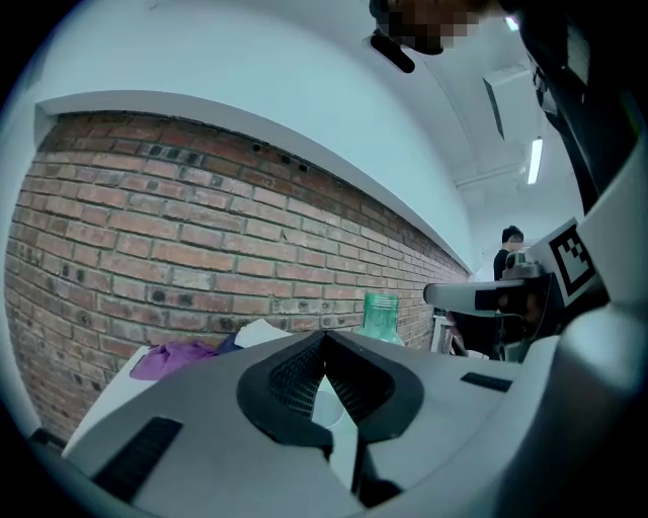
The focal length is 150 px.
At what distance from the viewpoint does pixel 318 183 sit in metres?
0.60

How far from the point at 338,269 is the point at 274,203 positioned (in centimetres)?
35.4

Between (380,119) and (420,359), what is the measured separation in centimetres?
110.3

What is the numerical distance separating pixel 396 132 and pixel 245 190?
1025mm

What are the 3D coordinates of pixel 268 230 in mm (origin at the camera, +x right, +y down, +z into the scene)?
(-171, -86, 478)

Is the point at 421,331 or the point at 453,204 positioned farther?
the point at 453,204

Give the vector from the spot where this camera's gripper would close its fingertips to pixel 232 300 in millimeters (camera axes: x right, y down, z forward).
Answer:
(-268, 77, 291)

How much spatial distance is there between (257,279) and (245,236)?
139 mm

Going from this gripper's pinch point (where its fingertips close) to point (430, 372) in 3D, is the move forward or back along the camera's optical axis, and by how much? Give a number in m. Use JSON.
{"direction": "back", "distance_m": 0.063}

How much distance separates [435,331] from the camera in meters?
1.19

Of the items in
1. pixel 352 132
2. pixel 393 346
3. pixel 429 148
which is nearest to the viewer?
pixel 393 346

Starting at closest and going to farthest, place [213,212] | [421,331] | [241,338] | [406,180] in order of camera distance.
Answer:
[241,338] < [213,212] < [406,180] < [421,331]

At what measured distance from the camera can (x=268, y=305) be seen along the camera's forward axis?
460 millimetres

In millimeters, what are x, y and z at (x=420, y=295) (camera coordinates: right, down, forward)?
(792, 315, 1075)

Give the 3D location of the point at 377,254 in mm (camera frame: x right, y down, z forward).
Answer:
(293, -11, 775)

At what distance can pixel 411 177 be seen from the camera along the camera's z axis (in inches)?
31.72

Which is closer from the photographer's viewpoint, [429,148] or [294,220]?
[294,220]

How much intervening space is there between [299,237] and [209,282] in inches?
12.71

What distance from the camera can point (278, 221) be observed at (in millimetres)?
500

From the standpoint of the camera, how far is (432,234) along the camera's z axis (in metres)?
1.04

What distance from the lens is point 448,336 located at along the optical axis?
1559 mm

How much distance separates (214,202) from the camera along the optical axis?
1.272 ft

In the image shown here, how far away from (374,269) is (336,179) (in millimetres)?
476

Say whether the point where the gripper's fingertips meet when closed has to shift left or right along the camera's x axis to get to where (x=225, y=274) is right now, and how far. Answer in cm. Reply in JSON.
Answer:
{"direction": "left", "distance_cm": 28.5}

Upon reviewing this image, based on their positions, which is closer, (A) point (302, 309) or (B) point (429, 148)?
(A) point (302, 309)

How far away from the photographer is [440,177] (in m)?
1.33

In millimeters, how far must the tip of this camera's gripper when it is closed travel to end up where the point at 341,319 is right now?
554
